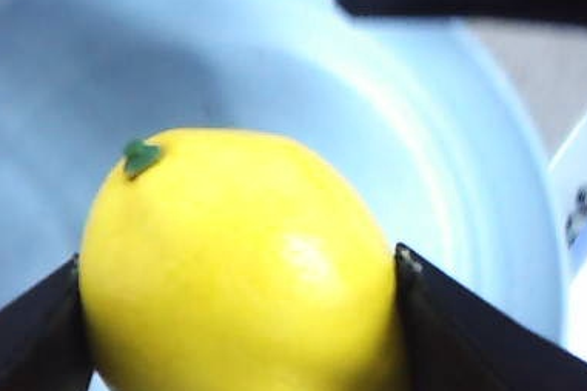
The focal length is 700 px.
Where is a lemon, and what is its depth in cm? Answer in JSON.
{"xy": [244, 314], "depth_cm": 9.9}
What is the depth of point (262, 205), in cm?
10.3
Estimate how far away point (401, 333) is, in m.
0.12
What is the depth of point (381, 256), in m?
0.11
